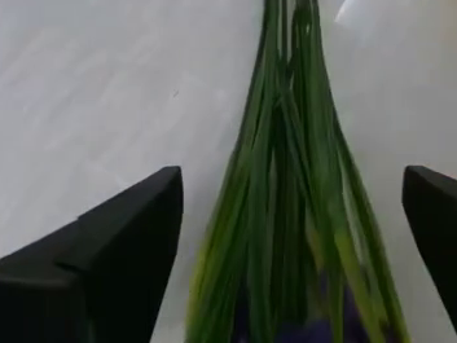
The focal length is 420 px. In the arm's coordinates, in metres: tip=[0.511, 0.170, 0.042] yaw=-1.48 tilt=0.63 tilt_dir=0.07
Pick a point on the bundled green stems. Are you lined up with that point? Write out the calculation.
Bundled green stems: at (284, 180)
Where the gripper would land if lowered vertically: (286, 200)
Gap right in the image ≈ 0.000 m
Gap up in the image ≈ 0.006 m
Image right, in the arm's axes = (cos(yaw), sin(yaw)) = (cos(-1.48), sin(-1.48)) = (0.091, -0.996)
Image up, in the arm's axes = (-sin(yaw), cos(yaw)) = (0.996, 0.091)
Move = gap right · image right + gap up · image up = 0.000 · (0.091, -0.996) + 0.006 · (0.996, 0.091) = (0.006, 0.001) m
New position = tip + move = (0.511, 0.170) + (0.006, 0.001) = (0.517, 0.171) m
Distance to move = √(0.006² + 0.001²) = 0.006 m
Lined up (within 0.02 m)? 0.006 < 0.02, so yes
